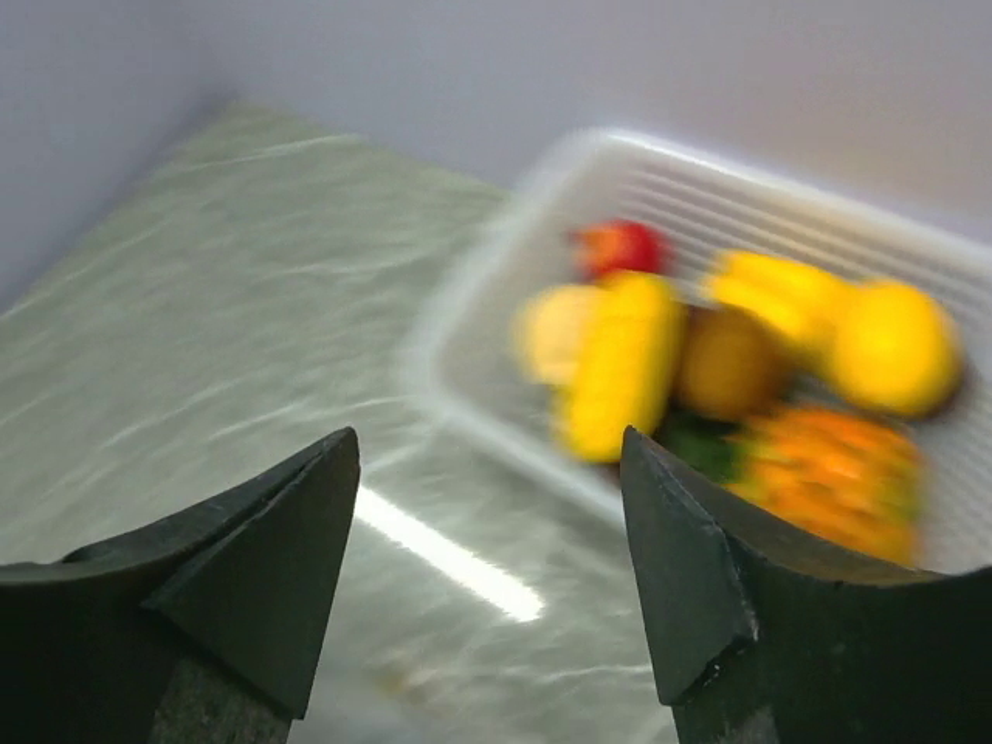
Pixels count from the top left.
Horizontal move in the image needed to bring the yellow fruit at <893, 363> to the red fruit at <622, 244>: left.
Looking at the image, the yellow fruit at <893, 363> is positioned relative to the red fruit at <622, 244> in this vertical direction: down.
